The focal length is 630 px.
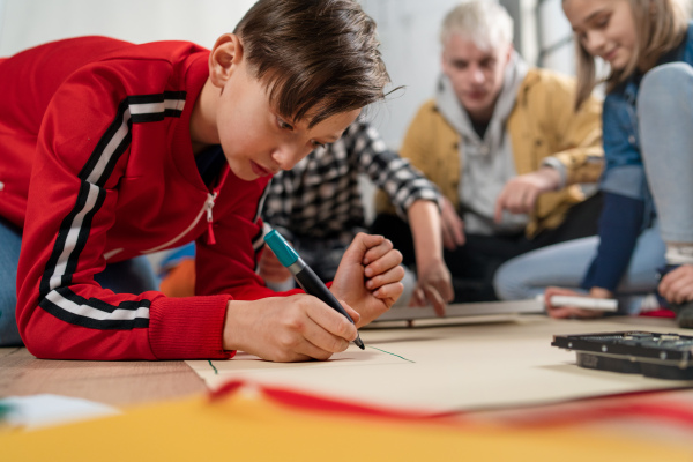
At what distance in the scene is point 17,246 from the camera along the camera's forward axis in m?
0.77

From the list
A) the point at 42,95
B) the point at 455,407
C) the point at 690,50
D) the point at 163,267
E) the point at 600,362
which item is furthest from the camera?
the point at 163,267

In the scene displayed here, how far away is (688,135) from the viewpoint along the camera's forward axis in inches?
40.4

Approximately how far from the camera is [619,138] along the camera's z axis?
130cm

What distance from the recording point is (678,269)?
3.34 feet

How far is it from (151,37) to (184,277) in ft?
2.25

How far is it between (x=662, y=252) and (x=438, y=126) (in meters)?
0.68

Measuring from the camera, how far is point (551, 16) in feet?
5.74

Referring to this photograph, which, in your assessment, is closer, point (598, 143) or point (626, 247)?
point (626, 247)

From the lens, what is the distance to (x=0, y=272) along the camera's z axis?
739 millimetres

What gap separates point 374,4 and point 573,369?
4.77 ft

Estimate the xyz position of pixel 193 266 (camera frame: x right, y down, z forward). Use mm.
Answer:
(-298, 69, 1225)

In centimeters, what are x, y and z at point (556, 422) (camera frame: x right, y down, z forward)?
(11, 10, 32)

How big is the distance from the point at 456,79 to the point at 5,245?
123 centimetres

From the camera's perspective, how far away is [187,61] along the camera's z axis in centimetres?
71

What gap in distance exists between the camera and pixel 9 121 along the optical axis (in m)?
0.79

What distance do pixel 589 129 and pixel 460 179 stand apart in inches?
13.6

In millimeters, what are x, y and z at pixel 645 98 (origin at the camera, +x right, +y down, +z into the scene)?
(505, -224, 1063)

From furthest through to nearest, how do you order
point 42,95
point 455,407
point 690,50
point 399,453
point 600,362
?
point 690,50 → point 42,95 → point 600,362 → point 455,407 → point 399,453

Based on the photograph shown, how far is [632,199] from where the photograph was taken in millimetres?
1258

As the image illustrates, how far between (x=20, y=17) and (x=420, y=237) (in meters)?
1.07

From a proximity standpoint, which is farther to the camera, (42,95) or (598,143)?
(598,143)

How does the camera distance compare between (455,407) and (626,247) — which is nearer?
(455,407)
